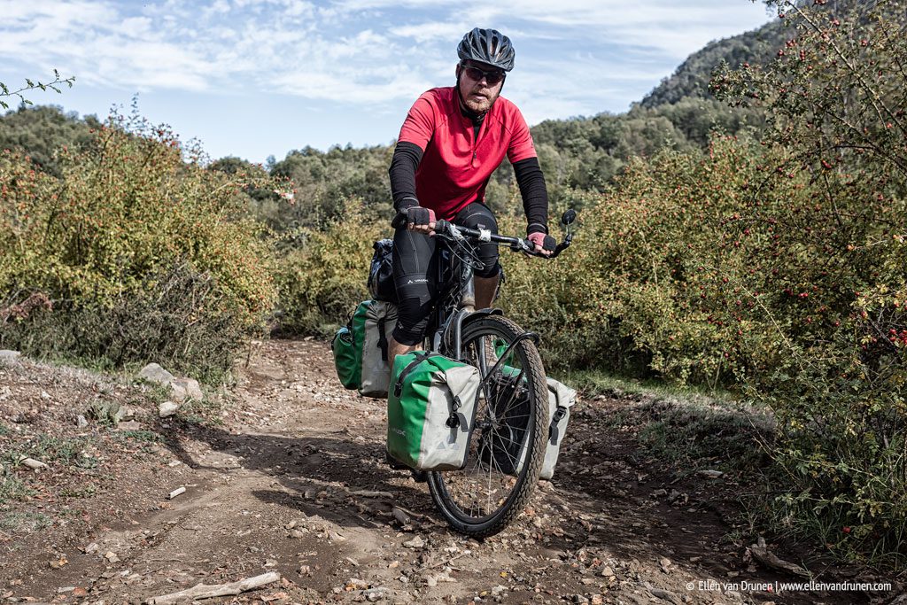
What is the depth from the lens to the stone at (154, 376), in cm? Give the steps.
Edge pixels: (141, 368), (173, 382)
True span parallel to the image plane ≈ 31.6 cm
Span in pixels = √((173 − 141)² + (382 − 368)²) = 35 px
Focal length ≈ 750 px
Depth = focal length × true span / span in pixels = 750 × 31.6 / 35 = 677.1 cm
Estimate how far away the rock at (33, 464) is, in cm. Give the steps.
Edge pixels: (19, 459), (47, 468)
True span parallel to the image plane ≈ 17.6 cm
Span in pixels = √((47 − 19)² + (468 − 459)²) = 29 px
Depth = focal length × true span / span in pixels = 750 × 17.6 / 29 = 455.2 cm
